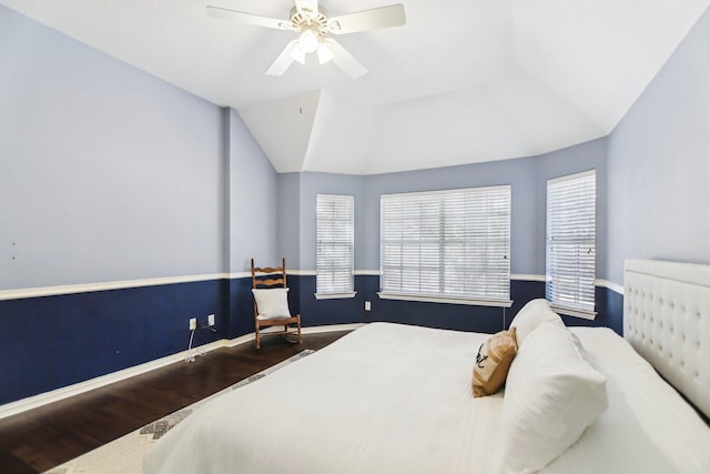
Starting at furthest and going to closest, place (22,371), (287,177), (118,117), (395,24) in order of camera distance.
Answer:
(287,177) → (118,117) → (22,371) → (395,24)

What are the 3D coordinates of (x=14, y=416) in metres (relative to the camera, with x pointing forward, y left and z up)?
(2.30, 2.45, -1.30)

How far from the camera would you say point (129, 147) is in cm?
306

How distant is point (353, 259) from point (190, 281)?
216 centimetres

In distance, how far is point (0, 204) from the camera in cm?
230

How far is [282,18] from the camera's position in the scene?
97.3 inches

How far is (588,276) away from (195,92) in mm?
4620

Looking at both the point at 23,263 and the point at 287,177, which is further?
the point at 287,177

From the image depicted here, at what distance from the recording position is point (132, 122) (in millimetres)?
3082

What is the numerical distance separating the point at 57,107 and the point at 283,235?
2647mm

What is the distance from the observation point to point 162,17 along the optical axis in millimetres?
2438

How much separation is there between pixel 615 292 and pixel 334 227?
10.6ft

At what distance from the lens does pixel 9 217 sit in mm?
2340

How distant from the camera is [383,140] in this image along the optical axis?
4336 millimetres

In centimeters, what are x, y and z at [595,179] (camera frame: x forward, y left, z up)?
(317, -238, 57)

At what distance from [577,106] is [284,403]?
11.3ft

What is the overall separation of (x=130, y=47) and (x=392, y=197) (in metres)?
3.31

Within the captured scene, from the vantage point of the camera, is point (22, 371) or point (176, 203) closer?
point (22, 371)

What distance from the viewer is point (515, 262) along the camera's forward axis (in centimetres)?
396

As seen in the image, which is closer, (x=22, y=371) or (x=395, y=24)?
(x=395, y=24)

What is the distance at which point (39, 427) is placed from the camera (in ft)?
7.16

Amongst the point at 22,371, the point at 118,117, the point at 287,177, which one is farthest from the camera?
the point at 287,177

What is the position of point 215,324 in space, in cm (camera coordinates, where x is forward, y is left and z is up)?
(387, 168, -106)
